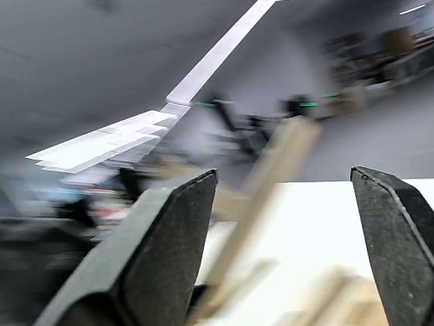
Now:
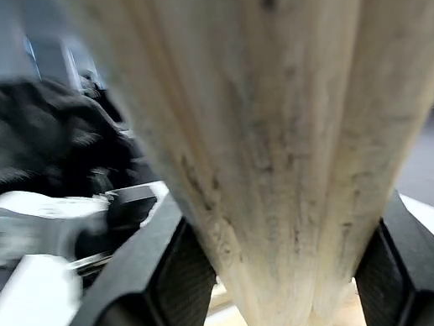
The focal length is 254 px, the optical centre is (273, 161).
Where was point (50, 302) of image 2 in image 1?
out of view
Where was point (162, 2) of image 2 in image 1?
out of view
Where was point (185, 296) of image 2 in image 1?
on the gripper
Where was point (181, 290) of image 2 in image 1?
on the gripper
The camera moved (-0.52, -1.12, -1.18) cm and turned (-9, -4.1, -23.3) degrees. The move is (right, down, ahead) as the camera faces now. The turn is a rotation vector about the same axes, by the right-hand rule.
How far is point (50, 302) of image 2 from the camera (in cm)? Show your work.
Same point in image 1: out of view, so can't triangulate
Estimated depth: about 37.1 cm
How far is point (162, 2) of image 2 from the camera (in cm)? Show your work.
Same point in image 1: out of view, so can't triangulate
Estimated depth: about 3.4 cm
